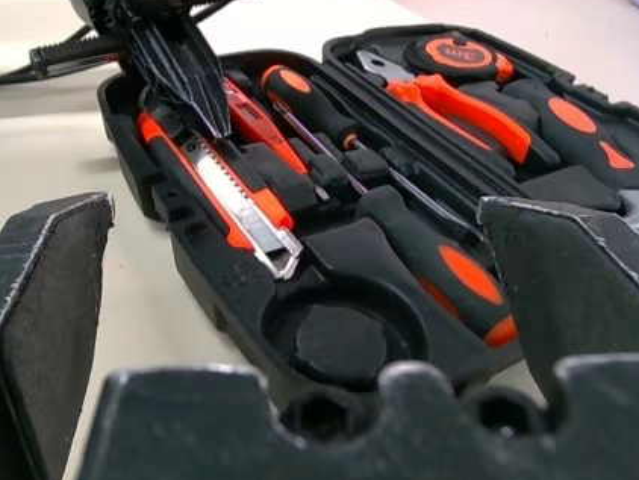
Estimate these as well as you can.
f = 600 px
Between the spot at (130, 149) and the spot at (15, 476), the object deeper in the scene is the spot at (130, 149).
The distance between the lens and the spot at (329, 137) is 0.322 meters.
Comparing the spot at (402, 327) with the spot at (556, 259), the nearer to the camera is the spot at (556, 259).
